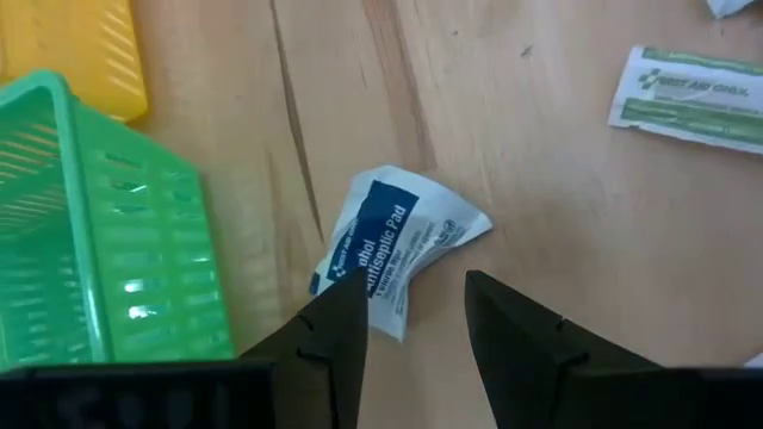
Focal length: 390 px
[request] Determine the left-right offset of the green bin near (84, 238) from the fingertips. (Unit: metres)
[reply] 0.079 left
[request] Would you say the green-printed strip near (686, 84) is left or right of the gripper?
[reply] right
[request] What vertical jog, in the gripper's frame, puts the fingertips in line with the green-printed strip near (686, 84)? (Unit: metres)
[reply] 0.054 up
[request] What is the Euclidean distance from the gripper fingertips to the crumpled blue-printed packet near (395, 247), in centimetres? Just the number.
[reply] 1.8
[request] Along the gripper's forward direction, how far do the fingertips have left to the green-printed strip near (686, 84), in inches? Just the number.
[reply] 0.3
